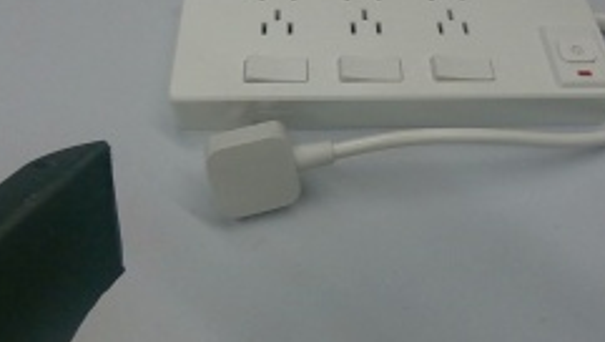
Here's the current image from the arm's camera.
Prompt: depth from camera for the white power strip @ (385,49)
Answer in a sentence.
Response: That's 26.0 cm.

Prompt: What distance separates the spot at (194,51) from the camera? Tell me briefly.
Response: 26.1 cm from the camera.

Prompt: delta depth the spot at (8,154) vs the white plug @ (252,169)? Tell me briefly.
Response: Roughly 3.7 cm farther from the camera.

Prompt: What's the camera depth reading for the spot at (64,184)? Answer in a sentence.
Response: The spot at (64,184) sits about 7.7 cm away.

